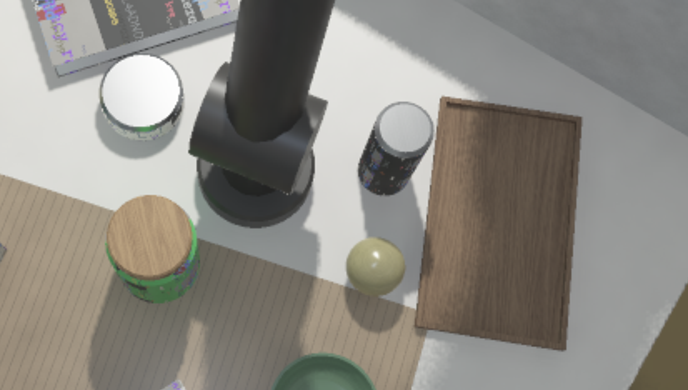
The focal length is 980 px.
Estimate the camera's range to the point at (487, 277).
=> 99.1 centimeters
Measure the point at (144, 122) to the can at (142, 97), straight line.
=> 2.7 centimeters
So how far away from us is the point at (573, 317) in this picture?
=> 99.4 centimeters
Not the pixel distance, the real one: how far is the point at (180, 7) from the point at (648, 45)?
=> 45.6 centimeters
